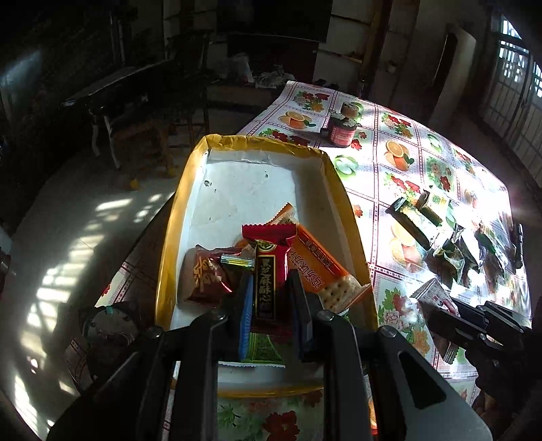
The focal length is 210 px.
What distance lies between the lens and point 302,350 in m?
0.066

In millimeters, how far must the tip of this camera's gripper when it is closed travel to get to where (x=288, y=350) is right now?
89

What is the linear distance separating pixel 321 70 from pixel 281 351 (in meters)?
2.518

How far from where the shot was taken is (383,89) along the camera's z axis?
1.609m

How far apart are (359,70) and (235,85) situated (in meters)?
1.345

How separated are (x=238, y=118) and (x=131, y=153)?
3.529ft

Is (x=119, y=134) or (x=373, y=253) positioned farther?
(x=119, y=134)

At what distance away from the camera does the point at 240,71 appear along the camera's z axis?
5.835ft

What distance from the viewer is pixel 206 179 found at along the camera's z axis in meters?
0.273

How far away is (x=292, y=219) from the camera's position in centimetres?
20.7

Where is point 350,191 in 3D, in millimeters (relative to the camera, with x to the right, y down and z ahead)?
(130, -52, 309)

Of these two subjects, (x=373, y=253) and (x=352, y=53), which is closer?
(x=373, y=253)

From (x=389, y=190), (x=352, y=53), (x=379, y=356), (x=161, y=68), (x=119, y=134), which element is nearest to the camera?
(x=379, y=356)

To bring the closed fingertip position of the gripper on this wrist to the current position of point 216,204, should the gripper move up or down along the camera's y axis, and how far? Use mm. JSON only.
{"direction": "up", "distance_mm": 59}

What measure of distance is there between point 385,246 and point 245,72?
7.362 feet

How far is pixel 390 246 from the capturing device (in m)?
0.250

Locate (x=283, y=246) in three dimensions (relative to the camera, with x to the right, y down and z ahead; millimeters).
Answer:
(9, 13, 122)

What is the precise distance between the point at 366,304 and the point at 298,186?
18.5cm

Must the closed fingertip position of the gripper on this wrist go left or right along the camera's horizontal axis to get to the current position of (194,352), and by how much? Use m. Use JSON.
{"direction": "left", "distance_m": 0.024}

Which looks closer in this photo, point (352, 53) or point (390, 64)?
point (390, 64)

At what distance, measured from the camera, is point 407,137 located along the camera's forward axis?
1.335ft

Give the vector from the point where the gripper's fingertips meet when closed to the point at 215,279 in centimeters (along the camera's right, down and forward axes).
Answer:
(-4.5, 1.3, 3.8)

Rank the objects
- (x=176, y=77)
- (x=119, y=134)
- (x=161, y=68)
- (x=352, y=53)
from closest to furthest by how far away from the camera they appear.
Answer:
(x=119, y=134) < (x=161, y=68) < (x=176, y=77) < (x=352, y=53)

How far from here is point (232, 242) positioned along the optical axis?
22.8 cm

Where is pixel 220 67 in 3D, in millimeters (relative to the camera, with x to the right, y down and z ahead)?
(-574, -1836, 1900)

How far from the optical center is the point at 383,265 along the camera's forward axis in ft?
0.759

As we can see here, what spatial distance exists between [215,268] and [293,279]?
0.296 ft
